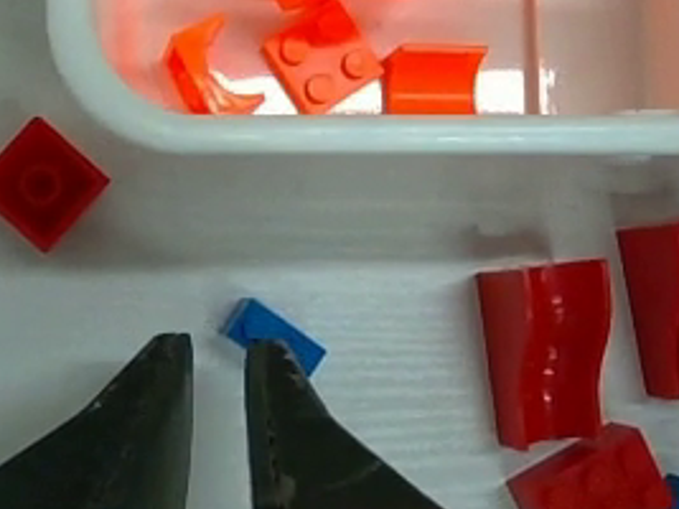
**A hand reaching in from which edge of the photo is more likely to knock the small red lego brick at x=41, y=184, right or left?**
Left.

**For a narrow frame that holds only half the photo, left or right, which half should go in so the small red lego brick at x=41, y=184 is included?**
Left.

